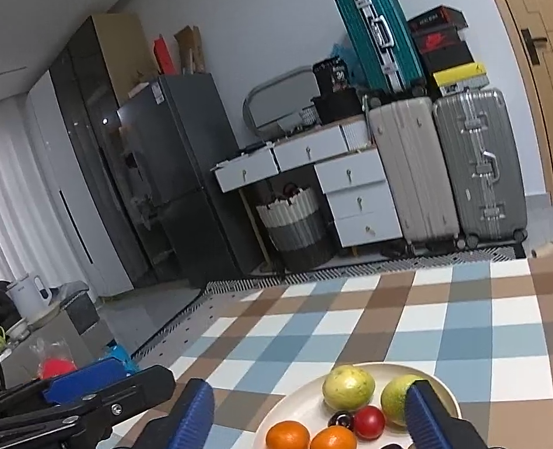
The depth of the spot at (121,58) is 8 feet.
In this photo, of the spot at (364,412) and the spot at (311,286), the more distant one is the spot at (311,286).
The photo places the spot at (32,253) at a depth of 10 feet.
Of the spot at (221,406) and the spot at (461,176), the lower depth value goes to the spot at (221,406).
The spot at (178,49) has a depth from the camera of 8 feet.
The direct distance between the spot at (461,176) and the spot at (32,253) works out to 12 feet.
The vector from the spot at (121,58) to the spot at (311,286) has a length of 9 feet.
